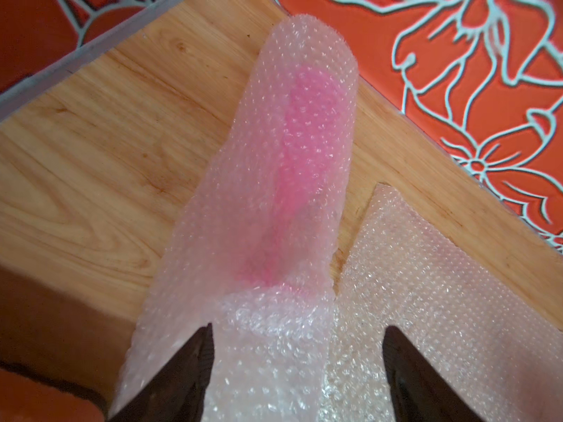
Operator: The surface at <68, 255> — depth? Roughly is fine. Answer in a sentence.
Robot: Its depth is about 181 millimeters.
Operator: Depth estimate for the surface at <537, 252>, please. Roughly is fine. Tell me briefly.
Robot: 377 millimeters, roughly.
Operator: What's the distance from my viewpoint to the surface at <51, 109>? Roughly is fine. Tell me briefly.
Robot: Approximately 204 millimeters.
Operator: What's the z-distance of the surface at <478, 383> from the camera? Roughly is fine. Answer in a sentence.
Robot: It's 260 millimeters away.
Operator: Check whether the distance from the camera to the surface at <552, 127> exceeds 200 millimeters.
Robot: yes
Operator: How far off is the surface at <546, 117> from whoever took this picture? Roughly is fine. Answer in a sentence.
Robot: That's 296 millimeters.
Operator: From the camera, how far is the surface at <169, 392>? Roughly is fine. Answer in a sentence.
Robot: I'd say 69 millimeters.
